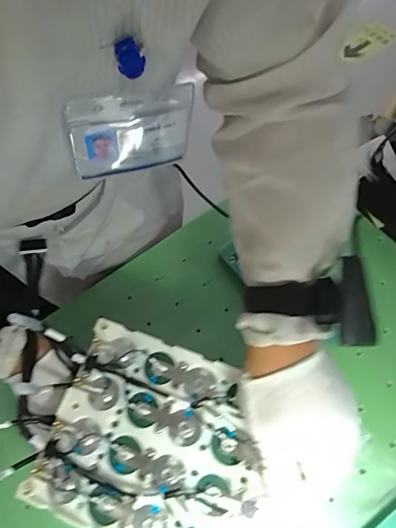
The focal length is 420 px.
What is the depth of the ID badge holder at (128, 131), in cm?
33.5
